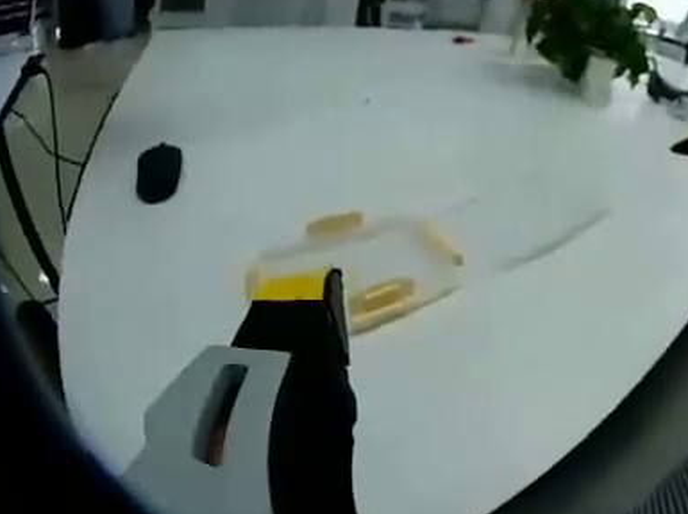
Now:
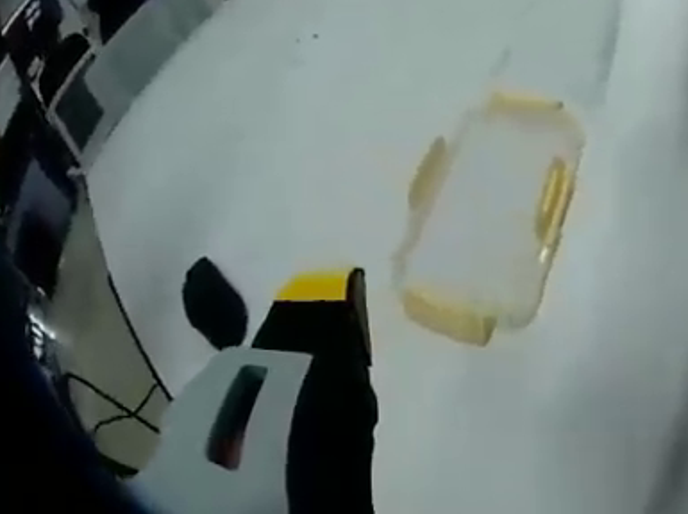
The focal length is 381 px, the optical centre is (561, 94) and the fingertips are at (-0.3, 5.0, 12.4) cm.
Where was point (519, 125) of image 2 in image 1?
[420, 249]
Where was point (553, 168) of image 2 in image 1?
[399, 281]
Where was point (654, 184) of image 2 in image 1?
[467, 355]
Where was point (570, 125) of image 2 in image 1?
[452, 277]
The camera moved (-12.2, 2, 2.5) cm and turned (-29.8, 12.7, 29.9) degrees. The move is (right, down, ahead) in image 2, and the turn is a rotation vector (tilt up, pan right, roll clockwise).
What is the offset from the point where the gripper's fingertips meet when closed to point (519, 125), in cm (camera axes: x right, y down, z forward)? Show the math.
Match in image 1: (420, 249)
Lens distortion: large, but it mostly cancels out here
Without the rotation = (420, 249) rotated by (29.8, -12.7, -29.9) degrees = (387, 124)
Parallax in x = 387 − 519 = -132 px
Pixels from centre = 387 − 561 = -174 px
Depth = (focal length × move right − pixels from centre × move ahead) / parallax = (381 × (-12.2) − (-174) × 2.5) / (-132) = (-4648.2 − (-435)) / (-132) = -4213.2 / (-132) = 31.9 cm
Right of the camera = (x − centre x) × depth / focal length = (519 − 561) × 31.9 / 381 = -3.5 cm
Down from the camera = (y − centre y) × depth / focal length = (125 − 94) × 31.9 / 381 = 2.6 cm
From the fingertips = (right, down, depth) − fingertips = (-3.5, 2.6, 31.9) − (-0.3, 5.0, 12.4) = (-3.2, -2.4, 19.5) cm
Would the fingertips close on that exact spot? no
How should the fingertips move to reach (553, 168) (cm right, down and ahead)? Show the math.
Match in image 1: (399, 281)
Lens distortion: large, but it mostly cancels out here
Without the rotation = (399, 281) rotated by (29.8, -12.7, -29.9) degrees = (389, 155)
Parallax in x = 389 − 553 = -164 px
Pixels from centre = 389 − 561 = -172 px
Depth = (focal length × move right − pixels from centre × move ahead) / parallax = (381 × (-12.2) − (-172) × 2.5) / (-164) = (-4648.2 − (-430)) / (-164) = -4218.2 / (-164) = 25.7 cm
Right of the camera = (x − centre x) × depth / focal length = (553 − 561) × 25.7 / 381 = -0.5 cm
Down from the camera = (y − centre y) × depth / focal length = (168 − 94) × 25.7 / 381 = 5.0 cm
From the fingertips = (right, down, depth) − fingertips = (-0.5, 5.0, 25.7) − (-0.3, 5.0, 12.4) = (-0.2, 0.0, 13.3) cm
Would the fingertips close on that exact spot? no
